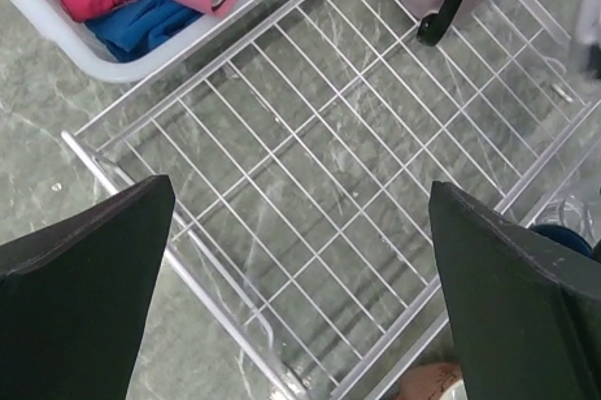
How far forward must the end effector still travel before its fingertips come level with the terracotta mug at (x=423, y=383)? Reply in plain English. For the fingertips to be even with the terracotta mug at (x=423, y=383), the arm must advance 16 mm.
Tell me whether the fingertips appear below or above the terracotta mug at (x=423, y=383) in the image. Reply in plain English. The fingertips appear above the terracotta mug at (x=423, y=383) in the image.
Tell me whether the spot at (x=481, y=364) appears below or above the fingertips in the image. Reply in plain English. The spot at (x=481, y=364) appears below the fingertips in the image.
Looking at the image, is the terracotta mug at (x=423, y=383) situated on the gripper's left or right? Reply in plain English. With respect to the fingers, the terracotta mug at (x=423, y=383) is located on the right.
